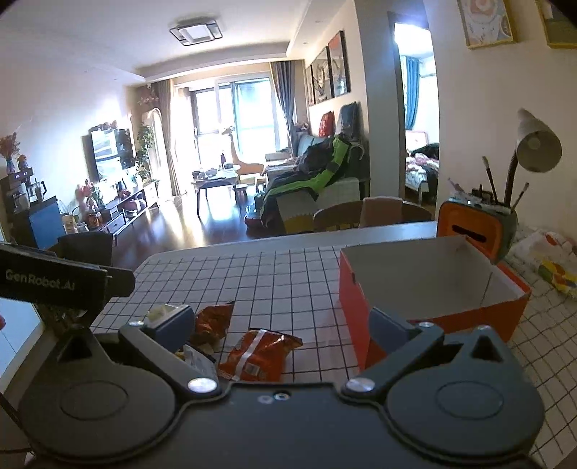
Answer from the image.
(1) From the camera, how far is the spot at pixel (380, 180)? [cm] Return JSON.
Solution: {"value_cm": 222.3}
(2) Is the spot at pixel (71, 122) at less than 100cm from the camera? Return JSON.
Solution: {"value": false}
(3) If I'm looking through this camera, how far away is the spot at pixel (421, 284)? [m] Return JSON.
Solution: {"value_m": 0.464}
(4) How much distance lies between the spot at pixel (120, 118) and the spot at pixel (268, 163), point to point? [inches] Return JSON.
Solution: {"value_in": 105.3}
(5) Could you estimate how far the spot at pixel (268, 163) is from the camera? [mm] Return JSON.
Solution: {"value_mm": 4515}
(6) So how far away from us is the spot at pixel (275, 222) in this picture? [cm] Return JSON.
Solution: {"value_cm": 227.5}
